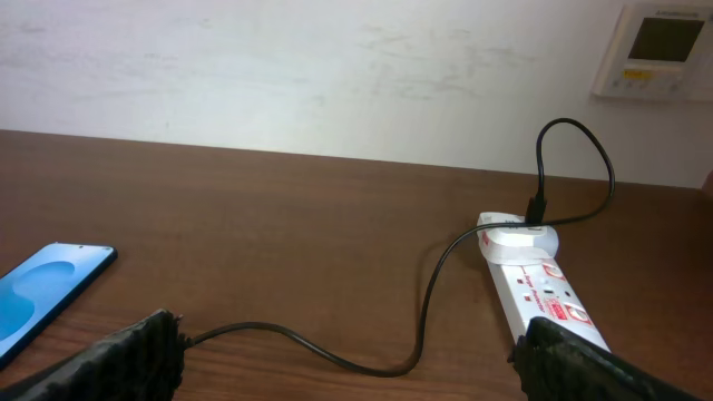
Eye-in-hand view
<question>Quick check: fingertips to the phone, along the approach axis, how far?</question>
<answer>Roughly 0.183m ahead of the tips.</answer>
<question>Left/right offset of the phone with respect to the end effector?</question>
<answer>0.276m to the left, more or less.</answer>
